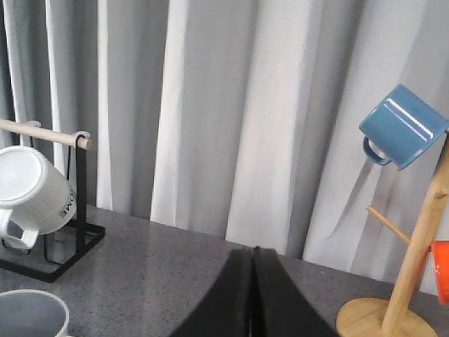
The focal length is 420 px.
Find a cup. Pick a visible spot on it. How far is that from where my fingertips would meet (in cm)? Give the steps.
Where the fingertips would meet: pixel (261, 293), depth ≈ 11.7 cm
Cup: pixel (401, 126), depth ≈ 42.8 cm
Forward = object depth − fingertip depth = 42.8 − 11.7 = 31.1 cm
Right of the fingertips ≈ 15.1 cm
Down from the fingertips ≈ -8.5 cm
Total distance = √(forward² + right² + down²) = √(31.1² + 15.1² + (-8.5)²) = 35.6 cm
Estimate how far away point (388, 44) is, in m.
0.532
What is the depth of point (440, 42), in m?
0.535
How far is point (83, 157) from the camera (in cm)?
55.1
